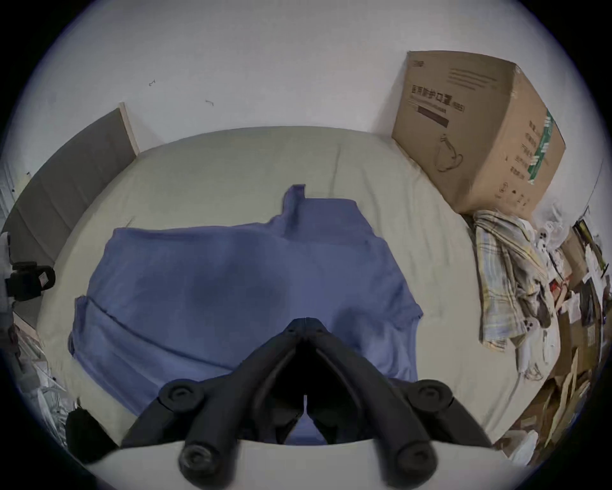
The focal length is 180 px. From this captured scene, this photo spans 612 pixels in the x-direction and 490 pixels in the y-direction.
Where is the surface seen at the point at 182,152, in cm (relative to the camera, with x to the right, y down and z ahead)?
(-51.1, -38.1, 57.1)

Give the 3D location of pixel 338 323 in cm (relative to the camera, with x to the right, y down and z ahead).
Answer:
(4.3, 10.3, 22.3)

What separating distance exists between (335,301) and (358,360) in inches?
7.10

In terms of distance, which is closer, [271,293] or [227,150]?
[271,293]

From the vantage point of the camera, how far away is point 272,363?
0.215 feet

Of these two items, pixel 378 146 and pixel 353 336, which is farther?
pixel 378 146

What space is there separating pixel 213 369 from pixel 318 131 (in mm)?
850

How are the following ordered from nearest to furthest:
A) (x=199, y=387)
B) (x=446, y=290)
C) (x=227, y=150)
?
1. (x=199, y=387)
2. (x=446, y=290)
3. (x=227, y=150)

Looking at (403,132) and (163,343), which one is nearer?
(163,343)

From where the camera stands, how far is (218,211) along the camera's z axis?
34.6 centimetres

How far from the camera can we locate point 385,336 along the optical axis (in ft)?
0.677

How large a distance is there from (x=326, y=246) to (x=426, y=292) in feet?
0.625

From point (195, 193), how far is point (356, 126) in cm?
78.3

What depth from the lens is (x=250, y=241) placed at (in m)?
0.292

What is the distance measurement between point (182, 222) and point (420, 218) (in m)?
0.529

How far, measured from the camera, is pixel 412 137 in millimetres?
591

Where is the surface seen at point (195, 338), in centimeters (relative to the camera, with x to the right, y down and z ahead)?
(-14.9, 12.5, 19.3)

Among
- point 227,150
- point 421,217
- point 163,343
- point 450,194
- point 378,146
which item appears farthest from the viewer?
point 378,146

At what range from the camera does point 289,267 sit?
10.56 inches

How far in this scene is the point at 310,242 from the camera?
0.985 ft

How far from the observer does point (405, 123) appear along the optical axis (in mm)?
617

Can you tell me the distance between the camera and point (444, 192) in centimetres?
44.9

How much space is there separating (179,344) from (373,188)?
1.644 feet
